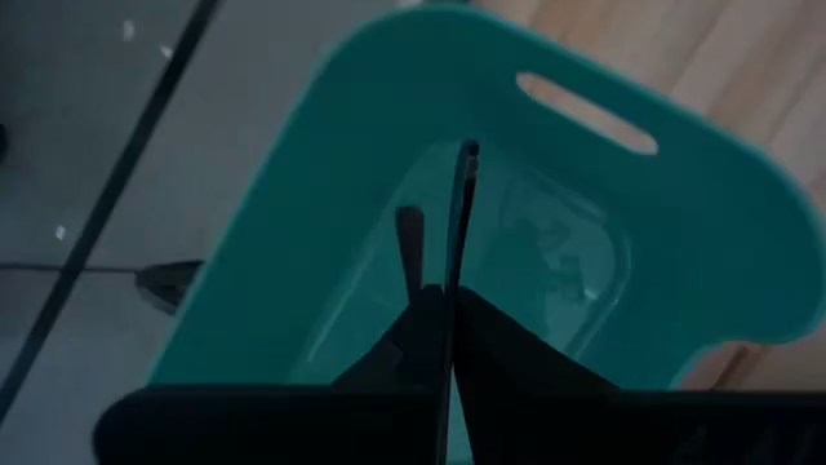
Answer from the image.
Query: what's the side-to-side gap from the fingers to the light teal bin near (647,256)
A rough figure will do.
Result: Right 5 inches
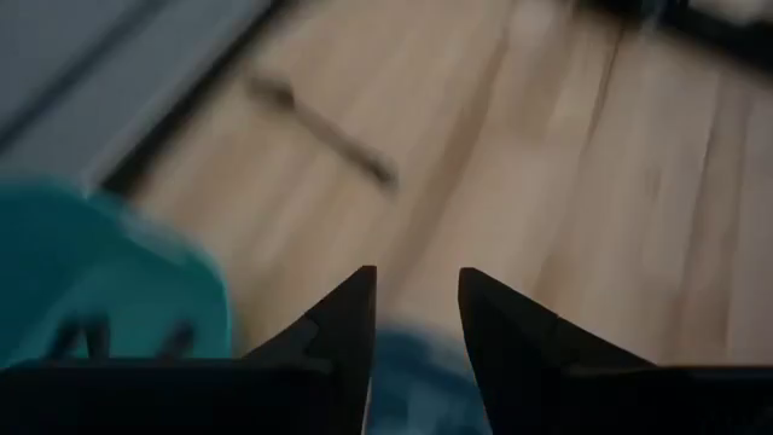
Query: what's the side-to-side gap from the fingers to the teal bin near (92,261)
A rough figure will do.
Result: Left 10 inches
